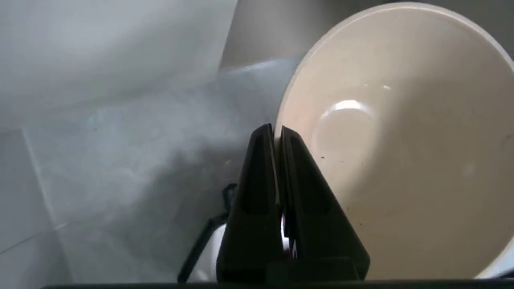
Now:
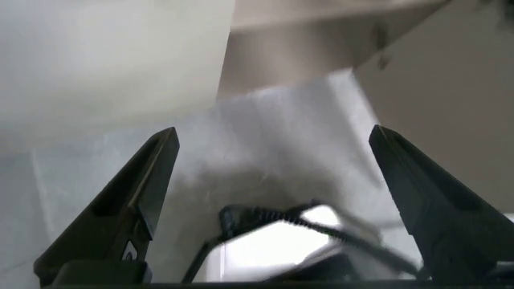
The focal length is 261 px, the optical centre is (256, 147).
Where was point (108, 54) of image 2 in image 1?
[103, 25]
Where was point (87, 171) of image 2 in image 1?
[82, 148]
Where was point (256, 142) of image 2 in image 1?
[256, 118]
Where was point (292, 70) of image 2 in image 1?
[295, 42]
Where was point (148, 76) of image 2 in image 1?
[146, 50]
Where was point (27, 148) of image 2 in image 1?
[18, 126]
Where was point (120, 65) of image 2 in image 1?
[117, 37]
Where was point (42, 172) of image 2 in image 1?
[35, 150]
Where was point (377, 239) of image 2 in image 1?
hidden
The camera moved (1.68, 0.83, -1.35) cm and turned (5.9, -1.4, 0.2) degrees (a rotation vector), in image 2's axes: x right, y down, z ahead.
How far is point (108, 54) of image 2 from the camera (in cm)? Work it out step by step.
In image 1: (103, 25)
Lens distortion: small
With the camera's turn undone = (103, 25) rotated by (-5.9, 1.4, -0.2) degrees = (117, 58)
Disparity in x = 117 - 108 = 9 px, too small to triangulate
Estimated depth: about 25.8 cm
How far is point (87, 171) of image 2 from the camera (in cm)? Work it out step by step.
In image 1: (82, 148)
Lens distortion: small
With the camera's turn undone = (82, 148) rotated by (-5.9, 1.4, -0.2) degrees = (90, 175)
Disparity in y = 175 - 171 = 4 px, too small to triangulate
Estimated depth: about 63.1 cm
